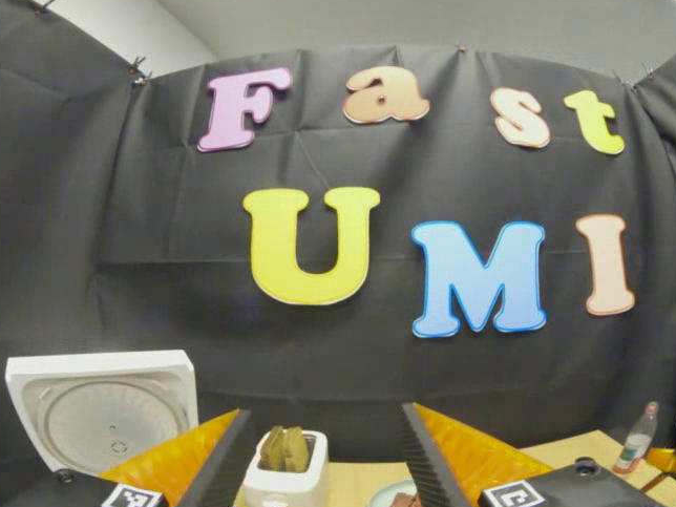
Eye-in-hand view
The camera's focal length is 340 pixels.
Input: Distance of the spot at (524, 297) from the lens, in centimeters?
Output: It's 77.1 cm away.
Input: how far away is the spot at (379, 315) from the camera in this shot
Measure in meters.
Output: Somewhere near 0.819 m.
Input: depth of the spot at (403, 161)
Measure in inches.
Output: I'd say 34.3 in.
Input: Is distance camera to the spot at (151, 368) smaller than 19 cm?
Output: no
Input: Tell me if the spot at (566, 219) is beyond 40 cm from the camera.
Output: yes
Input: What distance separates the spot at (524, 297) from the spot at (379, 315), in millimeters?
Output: Estimated: 389 mm.
